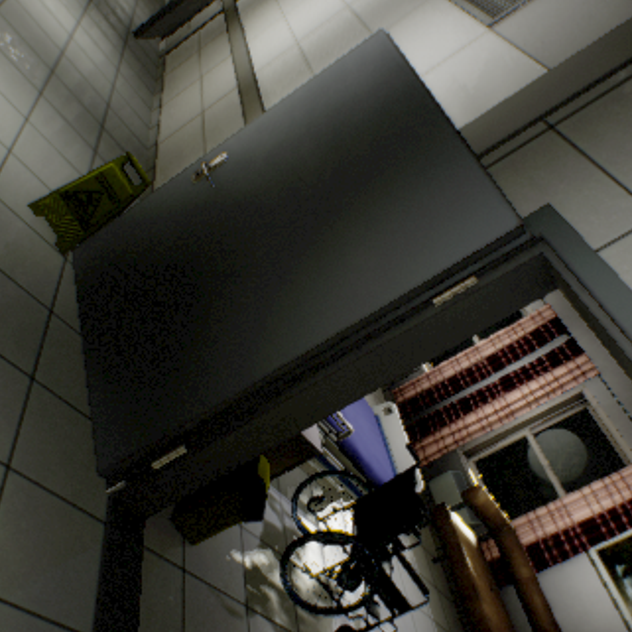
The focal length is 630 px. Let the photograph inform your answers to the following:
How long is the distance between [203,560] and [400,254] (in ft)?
5.98

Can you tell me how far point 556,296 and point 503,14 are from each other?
577 centimetres

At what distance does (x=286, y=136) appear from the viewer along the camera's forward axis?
10.3ft

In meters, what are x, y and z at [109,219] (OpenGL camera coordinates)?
(-1.17, 0.53, -3.64)

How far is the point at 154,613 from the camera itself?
8.48ft

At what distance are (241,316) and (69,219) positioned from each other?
139 centimetres

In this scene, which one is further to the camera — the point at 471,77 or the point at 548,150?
the point at 471,77

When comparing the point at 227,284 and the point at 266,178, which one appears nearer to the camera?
the point at 227,284

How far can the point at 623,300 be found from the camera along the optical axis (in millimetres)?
1923

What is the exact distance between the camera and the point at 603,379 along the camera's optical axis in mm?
7515

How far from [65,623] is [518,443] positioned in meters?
6.51

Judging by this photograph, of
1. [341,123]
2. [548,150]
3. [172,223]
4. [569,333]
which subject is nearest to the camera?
[548,150]

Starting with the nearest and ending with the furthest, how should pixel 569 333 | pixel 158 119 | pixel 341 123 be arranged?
pixel 341 123 → pixel 158 119 → pixel 569 333

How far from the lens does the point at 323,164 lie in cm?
292

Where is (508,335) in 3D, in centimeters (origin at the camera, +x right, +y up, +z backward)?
(264, -29, -853)

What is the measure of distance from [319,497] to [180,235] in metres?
2.30

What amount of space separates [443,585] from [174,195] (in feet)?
17.5

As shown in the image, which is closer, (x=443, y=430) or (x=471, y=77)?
(x=471, y=77)

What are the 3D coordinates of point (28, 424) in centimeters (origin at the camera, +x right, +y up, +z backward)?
(-117, -45, -257)

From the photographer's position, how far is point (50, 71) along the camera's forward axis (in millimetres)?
4810

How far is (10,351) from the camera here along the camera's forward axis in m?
2.72

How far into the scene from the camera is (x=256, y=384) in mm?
2546

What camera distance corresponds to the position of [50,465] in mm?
2544
